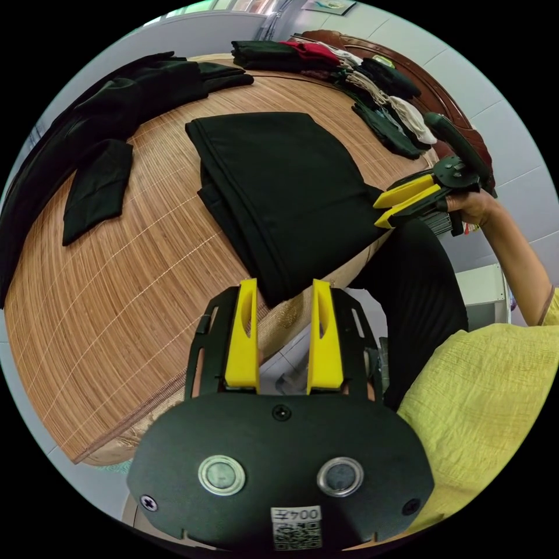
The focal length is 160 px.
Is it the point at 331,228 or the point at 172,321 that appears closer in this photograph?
the point at 172,321

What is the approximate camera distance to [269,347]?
0.205m

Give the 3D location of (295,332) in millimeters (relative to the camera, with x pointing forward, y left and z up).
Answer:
(229, -20, -68)

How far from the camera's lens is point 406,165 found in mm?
449

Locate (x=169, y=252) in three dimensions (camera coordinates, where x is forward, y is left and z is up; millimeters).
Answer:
(176, 139, 40)

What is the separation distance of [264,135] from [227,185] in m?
0.127

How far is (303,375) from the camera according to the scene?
0.664 m

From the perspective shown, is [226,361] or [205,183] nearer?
[226,361]

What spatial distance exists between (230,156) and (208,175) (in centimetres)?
3.7

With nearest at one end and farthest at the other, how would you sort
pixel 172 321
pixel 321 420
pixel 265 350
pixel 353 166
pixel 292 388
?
pixel 321 420, pixel 172 321, pixel 265 350, pixel 353 166, pixel 292 388

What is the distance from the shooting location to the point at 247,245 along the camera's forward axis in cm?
17.1

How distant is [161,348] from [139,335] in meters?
0.034

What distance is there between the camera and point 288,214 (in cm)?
19.2

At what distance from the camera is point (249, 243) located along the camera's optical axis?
16.9 centimetres

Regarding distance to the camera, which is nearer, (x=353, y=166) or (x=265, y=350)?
(x=265, y=350)

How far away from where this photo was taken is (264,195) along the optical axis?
7.19 inches

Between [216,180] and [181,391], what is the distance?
10.07 inches

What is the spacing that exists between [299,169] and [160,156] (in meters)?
0.242

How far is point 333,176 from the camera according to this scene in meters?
0.233

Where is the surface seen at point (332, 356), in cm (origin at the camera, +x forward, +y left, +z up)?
(7.1, -2.4, -3.4)

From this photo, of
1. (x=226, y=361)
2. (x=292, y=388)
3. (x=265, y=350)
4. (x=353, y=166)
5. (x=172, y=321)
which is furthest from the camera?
(x=292, y=388)

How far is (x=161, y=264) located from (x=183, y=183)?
0.417ft

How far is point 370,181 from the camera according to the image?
317 millimetres
